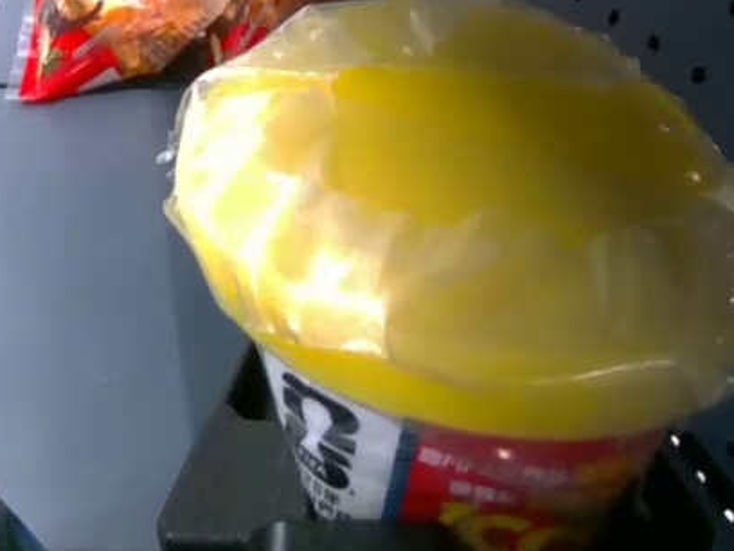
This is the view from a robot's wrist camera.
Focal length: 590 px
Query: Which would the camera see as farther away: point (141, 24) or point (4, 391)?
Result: point (141, 24)
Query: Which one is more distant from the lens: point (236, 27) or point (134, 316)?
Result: point (236, 27)
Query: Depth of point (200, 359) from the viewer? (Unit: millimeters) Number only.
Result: 285
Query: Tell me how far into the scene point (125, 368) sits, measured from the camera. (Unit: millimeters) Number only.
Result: 272
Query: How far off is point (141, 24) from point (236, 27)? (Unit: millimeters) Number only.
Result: 67
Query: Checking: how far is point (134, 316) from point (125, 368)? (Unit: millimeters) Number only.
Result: 32
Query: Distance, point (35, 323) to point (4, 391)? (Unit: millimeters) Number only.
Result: 39
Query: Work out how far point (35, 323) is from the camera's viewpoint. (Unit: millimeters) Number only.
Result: 278
